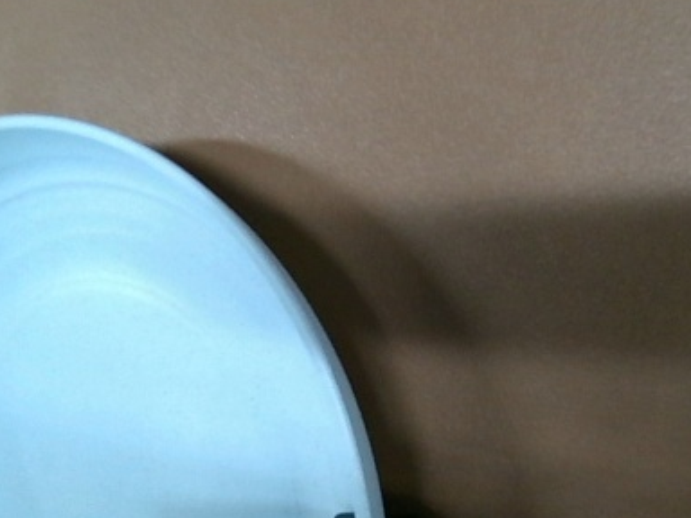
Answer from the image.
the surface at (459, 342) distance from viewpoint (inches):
6.0
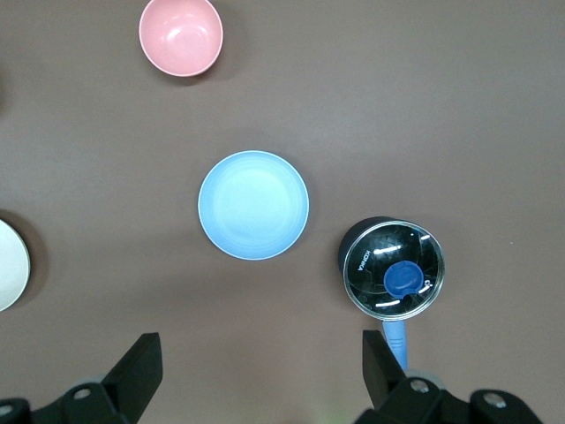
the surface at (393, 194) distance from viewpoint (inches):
25.4
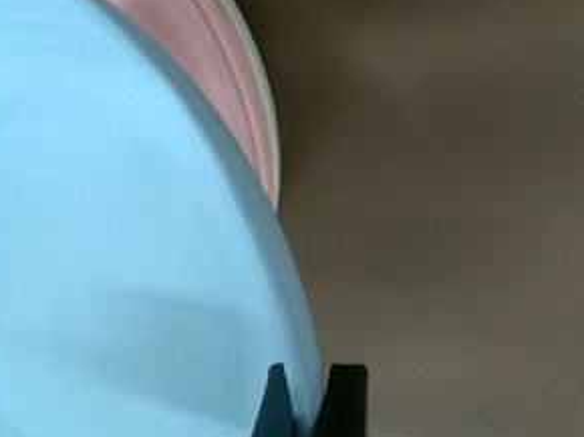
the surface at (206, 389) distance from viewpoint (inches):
8.0
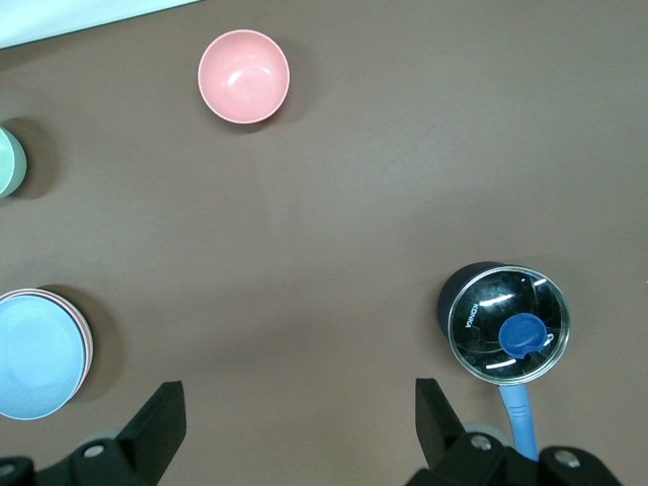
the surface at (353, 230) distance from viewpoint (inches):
25.2
